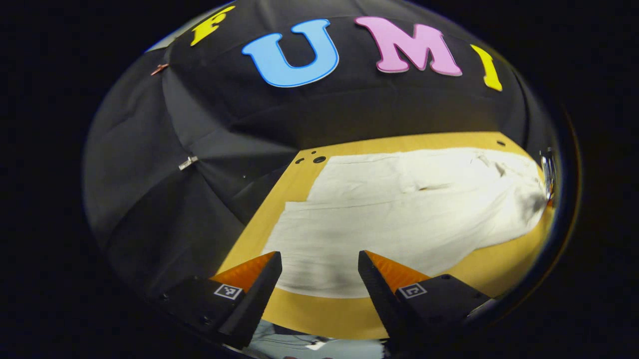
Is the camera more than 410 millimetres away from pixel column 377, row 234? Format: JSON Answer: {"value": false}
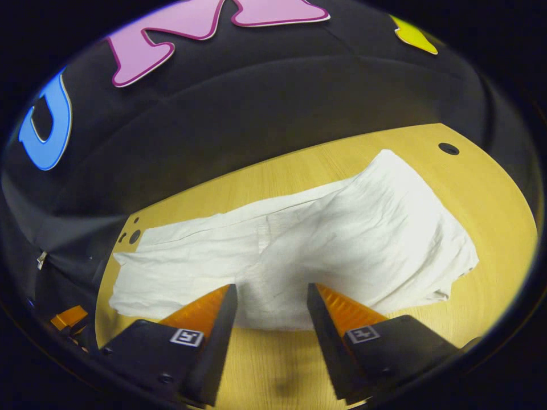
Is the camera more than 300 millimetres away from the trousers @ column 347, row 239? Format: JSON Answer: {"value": false}
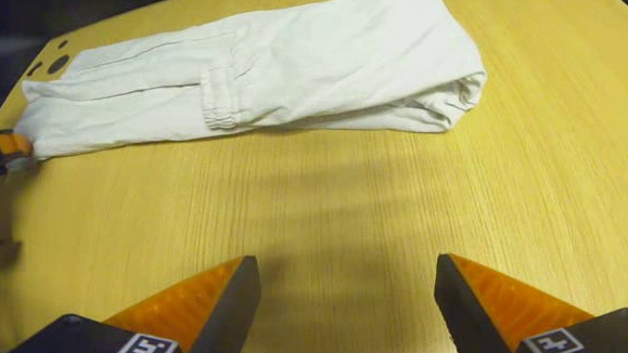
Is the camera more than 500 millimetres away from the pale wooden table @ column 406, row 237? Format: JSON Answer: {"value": false}
